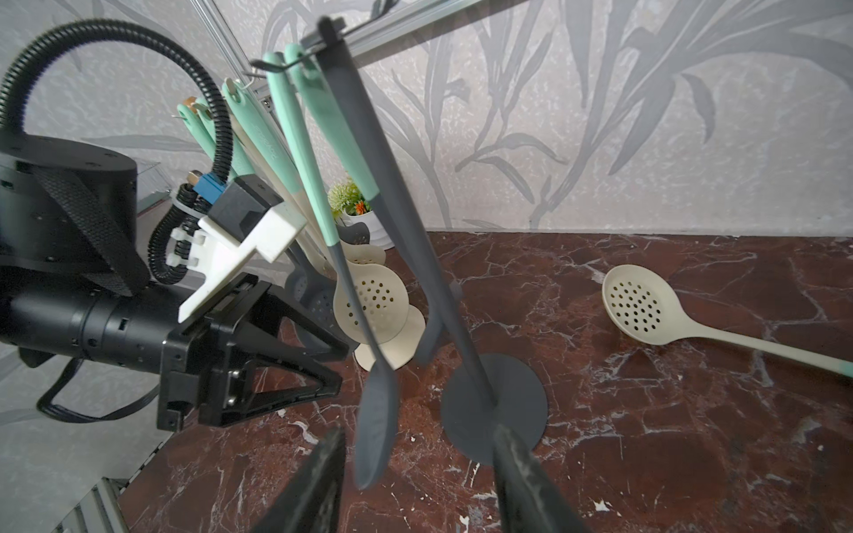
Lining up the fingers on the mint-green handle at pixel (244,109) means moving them 17.1 cm to the left and 8.6 cm up.
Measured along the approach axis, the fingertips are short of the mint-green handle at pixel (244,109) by 26.4 cm.
